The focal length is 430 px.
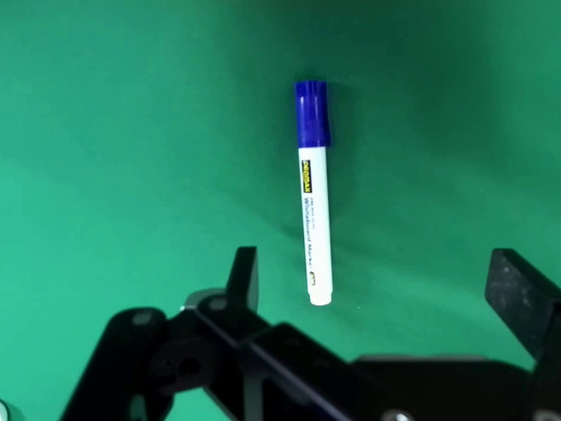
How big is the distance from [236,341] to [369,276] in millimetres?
184

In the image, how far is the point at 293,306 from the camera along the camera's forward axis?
27.7cm

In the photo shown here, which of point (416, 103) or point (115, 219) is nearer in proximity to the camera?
point (416, 103)

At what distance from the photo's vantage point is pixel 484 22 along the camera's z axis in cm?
23.8

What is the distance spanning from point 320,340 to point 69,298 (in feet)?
0.548

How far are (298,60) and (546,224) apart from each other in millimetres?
179

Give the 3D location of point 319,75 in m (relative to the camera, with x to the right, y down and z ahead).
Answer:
(0.023, -0.079, 0.249)

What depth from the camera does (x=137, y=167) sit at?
0.875 feet

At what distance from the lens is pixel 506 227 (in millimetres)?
258

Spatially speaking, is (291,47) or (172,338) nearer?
(172,338)

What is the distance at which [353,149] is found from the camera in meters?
0.255

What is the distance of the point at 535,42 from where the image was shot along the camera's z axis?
238 mm

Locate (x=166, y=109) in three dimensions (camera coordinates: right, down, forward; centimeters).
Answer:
(-6.8, -6.0, 25.9)

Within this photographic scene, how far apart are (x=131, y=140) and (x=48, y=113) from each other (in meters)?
0.052

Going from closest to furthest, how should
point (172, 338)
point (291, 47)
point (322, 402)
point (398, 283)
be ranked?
1. point (322, 402)
2. point (172, 338)
3. point (291, 47)
4. point (398, 283)

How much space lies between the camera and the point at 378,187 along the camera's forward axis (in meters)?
0.259

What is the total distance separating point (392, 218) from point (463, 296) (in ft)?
0.224

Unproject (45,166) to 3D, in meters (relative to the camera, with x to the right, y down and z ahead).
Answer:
(-0.145, -0.027, 0.270)

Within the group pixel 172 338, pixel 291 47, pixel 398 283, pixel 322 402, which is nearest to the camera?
pixel 322 402

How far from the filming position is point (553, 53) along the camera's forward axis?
0.781 ft

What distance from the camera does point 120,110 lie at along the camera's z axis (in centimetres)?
26.1

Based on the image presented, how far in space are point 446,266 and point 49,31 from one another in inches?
10.87

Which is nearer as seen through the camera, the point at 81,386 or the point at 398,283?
the point at 81,386
